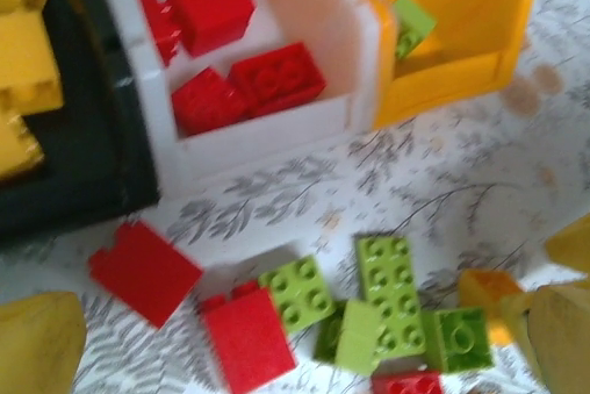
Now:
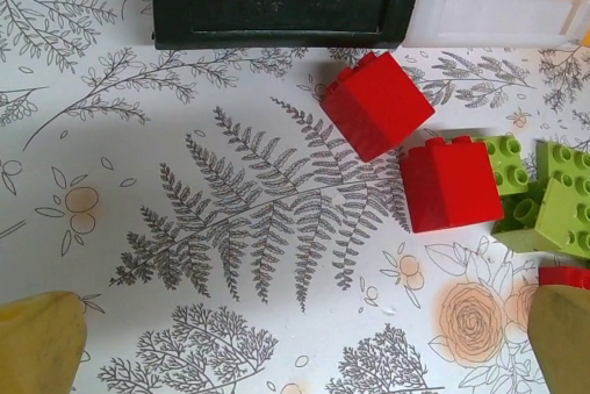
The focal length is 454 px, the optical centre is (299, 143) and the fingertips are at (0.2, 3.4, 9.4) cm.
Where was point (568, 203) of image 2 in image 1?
[369, 322]
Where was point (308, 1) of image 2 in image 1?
[24, 202]
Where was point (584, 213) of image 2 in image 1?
[406, 307]
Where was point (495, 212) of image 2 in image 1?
[287, 365]
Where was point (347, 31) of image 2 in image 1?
[89, 212]
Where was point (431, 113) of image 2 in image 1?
[199, 276]
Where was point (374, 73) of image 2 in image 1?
[126, 252]
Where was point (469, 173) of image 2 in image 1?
[252, 330]
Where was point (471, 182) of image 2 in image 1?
[255, 340]
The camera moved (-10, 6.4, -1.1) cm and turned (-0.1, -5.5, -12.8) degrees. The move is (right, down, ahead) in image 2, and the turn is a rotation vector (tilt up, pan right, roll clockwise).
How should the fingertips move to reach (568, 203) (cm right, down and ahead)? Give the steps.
Same point in image 1: (369, 322)
Lens distortion: small
With the camera's turn undone = (369, 322) rotated by (0.1, 5.5, 12.8) degrees = (372, 340)
Parallax in x = 372 - 568 = -196 px
Pixels from centre = 372 - 299 = 73 px
Depth = (focal length × move right - pixels from centre × move ahead) / parallax = (454 × (-10) - 73 × (-1.1)) / (-196) = (-4540 - (-80.3)) / (-196) = -4459.7 / (-196) = 22.8 cm
Right of the camera ≈ 13.7 cm
Down from the camera ≈ 3.1 cm
From the fingertips = (right, down, depth) - fingertips = (13.7, 3.1, 22.8) - (0.2, 3.4, 9.4) = (13.5, -0.3, 13.4) cm
Between the fingers? no
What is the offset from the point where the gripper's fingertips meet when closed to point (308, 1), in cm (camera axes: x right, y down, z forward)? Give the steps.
Same point in image 1: (24, 202)
Lens distortion: small
With the camera's turn undone = (24, 202) rotated by (0.1, 5.5, 12.8) degrees = (75, 144)
Parallax in x = 75 - 308 = -233 px
Pixels from centre = 75 - 299 = -224 px
Depth = (focal length × move right - pixels from centre × move ahead) / parallax = (454 × (-10) - (-224) × (-1.1)) / (-233) = (-4540 - 246.4) / (-233) = -4786.4 / (-233) = 20.5 cm
Right of the camera = (x - centre x) × depth / focal length = (308 - 299) × 20.5 / 454 = 0.4 cm
Down from the camera = (y - centre y) × depth / focal length = (1 - 143) × 20.5 / 454 = -6.4 cm
From the fingertips = (right, down, depth) - fingertips = (0.4, -6.4, 20.5) - (0.2, 3.4, 9.4) = (0.2, -9.8, 11.1) cm
Between the fingers? no
